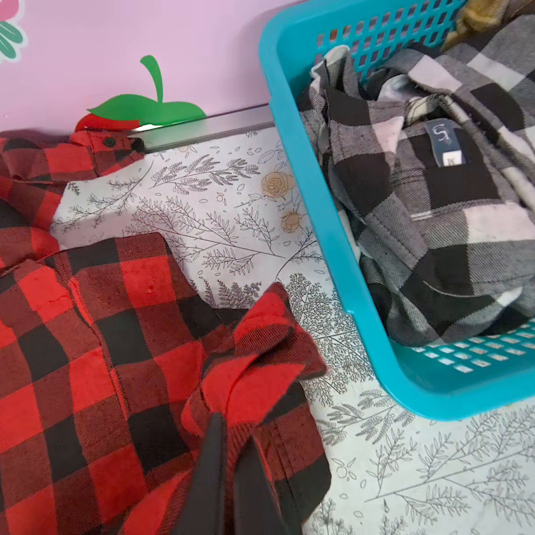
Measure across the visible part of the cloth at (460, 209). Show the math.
Actual size ~ 20.0 cm
Edges: (433, 49), (481, 332)
Size in pixels = sqrt((481 - 433)**2 + (332 - 49)**2) = 287 px
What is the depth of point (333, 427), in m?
0.25
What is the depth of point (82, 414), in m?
0.26
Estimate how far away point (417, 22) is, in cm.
24.0
